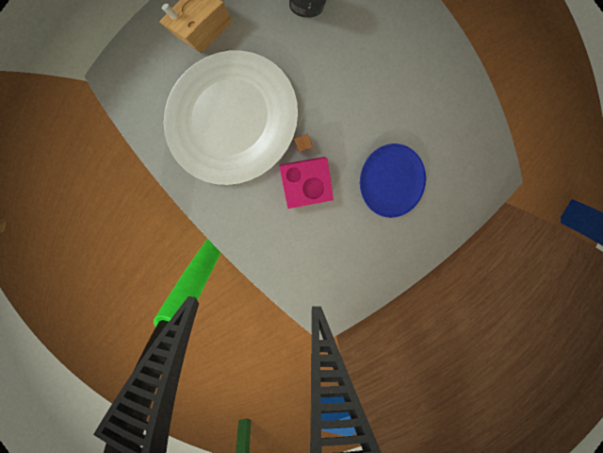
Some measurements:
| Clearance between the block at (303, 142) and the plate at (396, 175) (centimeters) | 10.1 |
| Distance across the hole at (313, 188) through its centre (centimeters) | 3.8 |
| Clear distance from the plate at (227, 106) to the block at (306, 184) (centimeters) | 0.7 |
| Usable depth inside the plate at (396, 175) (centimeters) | 1.2 |
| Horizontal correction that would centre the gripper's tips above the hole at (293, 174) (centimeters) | 4.4 |
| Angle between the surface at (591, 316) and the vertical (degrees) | 0 |
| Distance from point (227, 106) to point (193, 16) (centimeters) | 18.1 |
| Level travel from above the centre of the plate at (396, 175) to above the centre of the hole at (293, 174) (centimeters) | 19.9 |
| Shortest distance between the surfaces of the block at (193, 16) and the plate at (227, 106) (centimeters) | 2.2 |
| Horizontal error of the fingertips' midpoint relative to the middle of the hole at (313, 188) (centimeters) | 6.9 |
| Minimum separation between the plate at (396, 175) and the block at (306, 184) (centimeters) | 5.7 |
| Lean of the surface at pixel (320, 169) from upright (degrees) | 90 |
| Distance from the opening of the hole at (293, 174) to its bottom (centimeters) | 0.9 |
